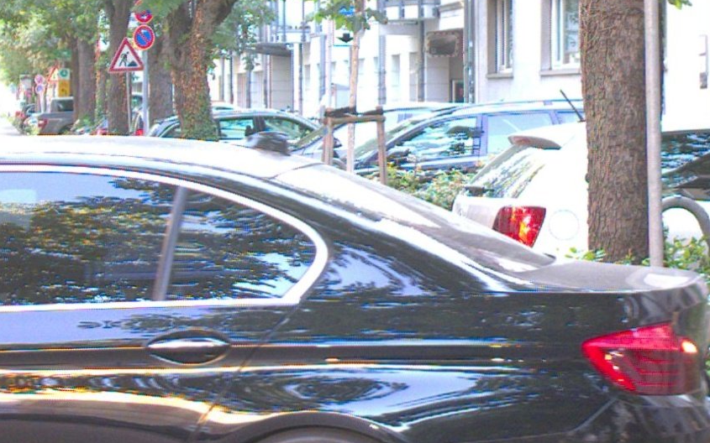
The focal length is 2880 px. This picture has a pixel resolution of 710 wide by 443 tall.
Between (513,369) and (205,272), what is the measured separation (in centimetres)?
90

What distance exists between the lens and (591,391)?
7636 mm

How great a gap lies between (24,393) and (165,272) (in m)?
0.51

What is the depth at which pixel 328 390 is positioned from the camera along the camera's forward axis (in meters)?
7.60

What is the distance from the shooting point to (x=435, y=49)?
199ft

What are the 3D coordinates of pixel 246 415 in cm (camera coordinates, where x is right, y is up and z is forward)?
(-28, -50, 746)

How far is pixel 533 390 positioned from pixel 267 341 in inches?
29.1

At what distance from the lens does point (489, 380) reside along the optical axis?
300 inches

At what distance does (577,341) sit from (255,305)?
182 cm

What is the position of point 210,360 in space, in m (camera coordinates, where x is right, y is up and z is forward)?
(-0.37, -0.36, 7.42)

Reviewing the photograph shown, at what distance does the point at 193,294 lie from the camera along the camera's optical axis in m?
9.33

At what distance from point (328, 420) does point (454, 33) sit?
49919 millimetres

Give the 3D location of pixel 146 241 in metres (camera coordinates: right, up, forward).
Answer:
(-0.56, -0.05, 7.70)

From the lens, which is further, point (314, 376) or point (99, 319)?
point (99, 319)

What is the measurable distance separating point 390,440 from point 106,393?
2.54ft

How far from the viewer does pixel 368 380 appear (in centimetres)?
770

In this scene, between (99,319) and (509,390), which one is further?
(99,319)

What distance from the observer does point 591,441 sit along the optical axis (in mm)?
7610

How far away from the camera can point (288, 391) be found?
7.61 metres

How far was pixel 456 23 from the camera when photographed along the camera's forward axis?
57686 millimetres
